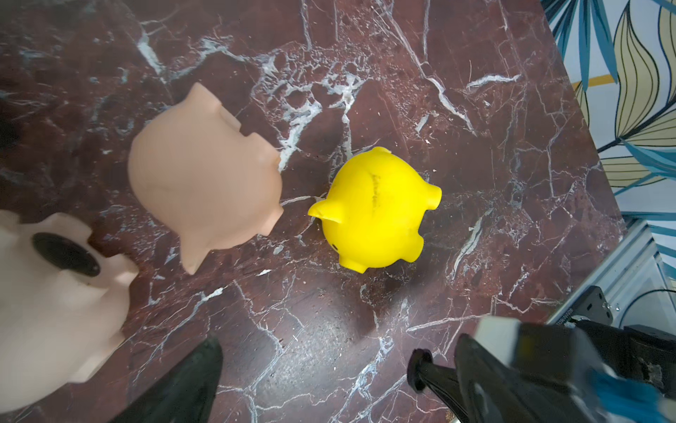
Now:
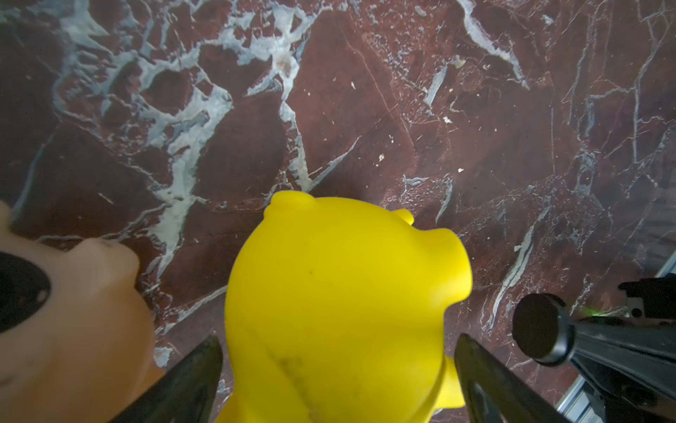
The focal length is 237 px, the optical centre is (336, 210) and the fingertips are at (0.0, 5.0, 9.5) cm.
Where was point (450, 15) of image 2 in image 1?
[431, 91]
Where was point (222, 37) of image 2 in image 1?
[322, 81]
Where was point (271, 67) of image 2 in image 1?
[341, 98]
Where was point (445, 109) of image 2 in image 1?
[427, 135]
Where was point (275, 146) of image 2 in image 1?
[337, 133]
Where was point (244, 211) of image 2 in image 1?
[317, 161]
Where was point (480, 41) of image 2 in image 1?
[447, 106]
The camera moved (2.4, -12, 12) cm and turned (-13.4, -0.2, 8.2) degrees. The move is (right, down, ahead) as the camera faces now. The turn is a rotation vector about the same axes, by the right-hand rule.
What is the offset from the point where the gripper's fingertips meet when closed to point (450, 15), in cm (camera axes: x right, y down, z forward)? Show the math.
Match in image 1: (431, 91)
Lens distortion: small
Corrected for the turn = (431, 91) rotated by (13.4, 0.2, -8.2) degrees = (423, -5)
Shift in x = 423 - 450 = -27 px
Pixels from centre = 423 - 336 = 87 px
Depth = (focal length · move right - pixels from centre · move ahead) / shift = (237 · 2.4 - 87 · 12) / (-27) = (568.8 - 1044) / (-27) = -475.2 / (-27) = 17.6 cm
Right of the camera ≈ 8.5 cm
Down from the camera ≈ -13.6 cm
From the fingertips = (right, down, depth) - fingertips = (8.5, -13.6, 17.6) - (0.0, 5.0, 9.5) = (8.5, -18.6, 8.1) cm
Would closing now pinch that exact spot? no
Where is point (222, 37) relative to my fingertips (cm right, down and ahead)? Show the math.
Match in image 1: (322, 81)
Lens distortion: small
Corrected for the turn = (322, 81) rotated by (13.4, 0.2, -8.2) degrees = (294, 1)
Shift in x = 294 - 222 = 72 px
Pixels from centre = 294 - 336 = -42 px
Depth = (focal length · move right - pixels from centre · move ahead) / shift = (237 · 2.4 - (-42) · 12) / 72 = (568.8 - (-504)) / 72 = 1072.8 / 72 = 14.9 cm
Right of the camera ≈ -7.2 cm
Down from the camera ≈ -10.2 cm
From the fingertips = (right, down, depth) - fingertips = (-7.2, -10.2, 14.9) - (0.0, 5.0, 9.5) = (-7.2, -15.2, 5.4) cm
Would closing now pinch that exact spot? no
